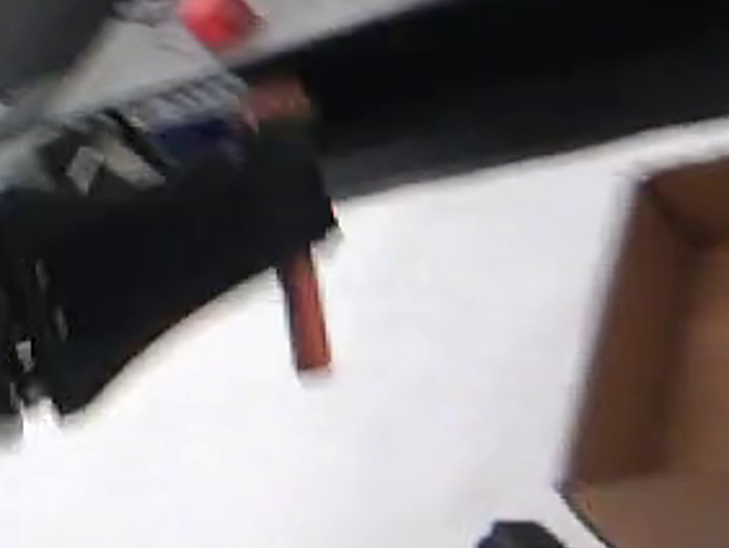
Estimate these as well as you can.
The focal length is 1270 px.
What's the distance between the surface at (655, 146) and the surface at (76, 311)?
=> ~17.5 inches.
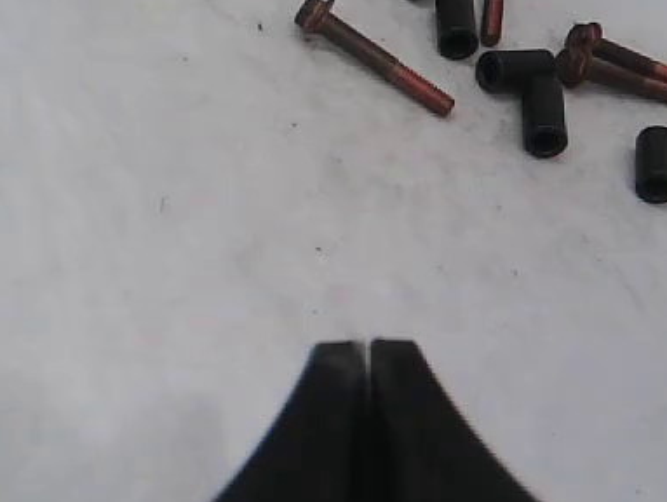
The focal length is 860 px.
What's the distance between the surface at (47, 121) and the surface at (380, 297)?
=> ~4.7 inches.
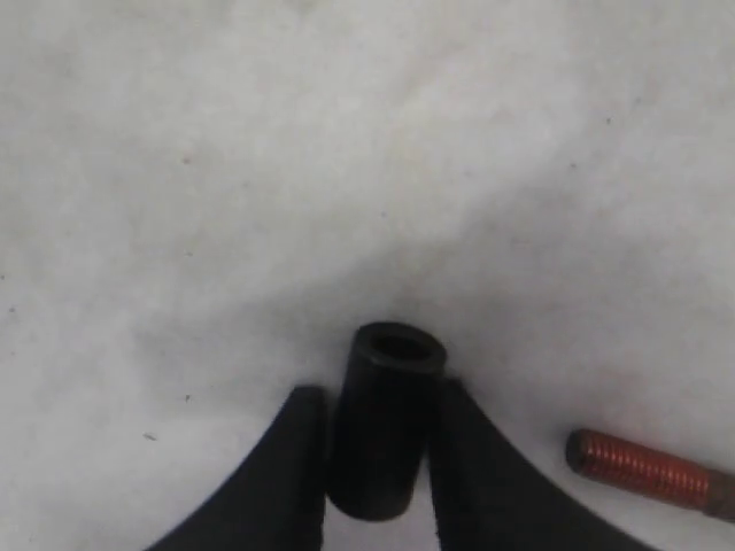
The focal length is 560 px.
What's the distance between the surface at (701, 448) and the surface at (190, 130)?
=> ~4.8 inches.
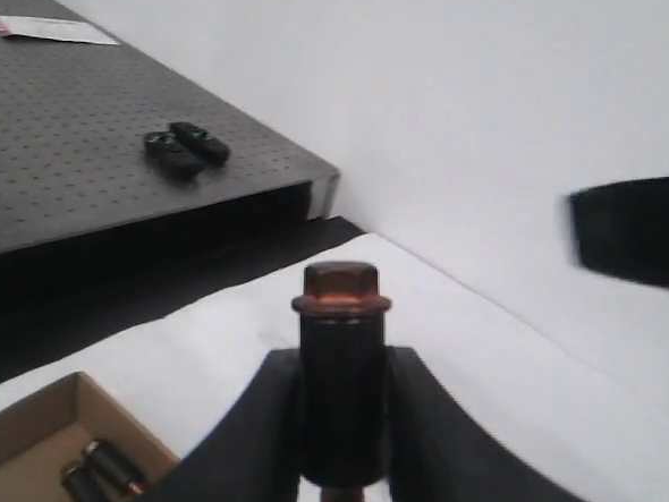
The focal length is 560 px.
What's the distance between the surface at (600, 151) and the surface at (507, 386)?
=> ~10.3 inches.
